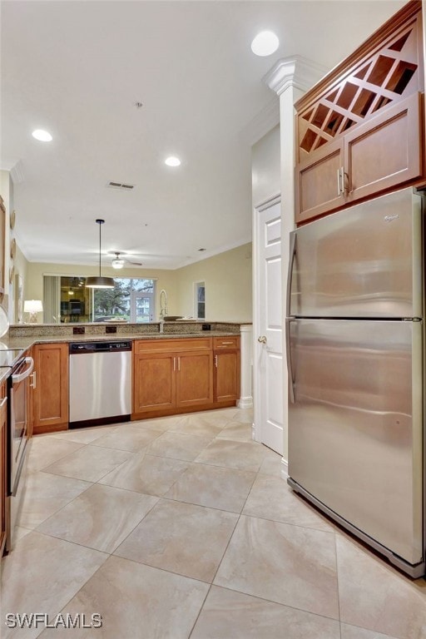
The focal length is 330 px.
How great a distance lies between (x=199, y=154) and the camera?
3264mm

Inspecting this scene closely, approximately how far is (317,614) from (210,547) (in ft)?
1.78

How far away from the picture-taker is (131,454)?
8.79 feet

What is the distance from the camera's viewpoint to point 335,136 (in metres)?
1.82

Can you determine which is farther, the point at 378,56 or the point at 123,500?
the point at 123,500

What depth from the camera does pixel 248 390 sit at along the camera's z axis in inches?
162

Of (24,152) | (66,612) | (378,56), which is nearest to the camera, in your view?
(66,612)

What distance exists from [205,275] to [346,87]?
256 inches

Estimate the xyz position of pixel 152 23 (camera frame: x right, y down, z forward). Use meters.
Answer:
(-0.33, -1.64, 1.80)

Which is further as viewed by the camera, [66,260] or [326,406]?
[66,260]

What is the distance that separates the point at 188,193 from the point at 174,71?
2.16m

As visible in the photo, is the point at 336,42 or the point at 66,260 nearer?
the point at 336,42

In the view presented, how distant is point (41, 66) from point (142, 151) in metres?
1.15

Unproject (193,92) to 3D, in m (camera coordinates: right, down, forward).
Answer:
(-0.14, -1.65, 2.37)

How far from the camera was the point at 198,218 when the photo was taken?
5.36 meters

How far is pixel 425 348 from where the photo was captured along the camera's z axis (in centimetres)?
139

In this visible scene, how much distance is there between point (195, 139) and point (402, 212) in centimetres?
222

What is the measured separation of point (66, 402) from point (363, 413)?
9.09ft

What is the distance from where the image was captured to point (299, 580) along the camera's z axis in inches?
54.4

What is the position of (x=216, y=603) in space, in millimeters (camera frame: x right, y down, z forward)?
(15, 1109, 1271)

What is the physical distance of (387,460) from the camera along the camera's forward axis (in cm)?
146

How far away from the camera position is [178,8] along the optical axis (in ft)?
5.63

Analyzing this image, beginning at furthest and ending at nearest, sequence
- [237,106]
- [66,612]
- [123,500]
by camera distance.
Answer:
1. [237,106]
2. [123,500]
3. [66,612]
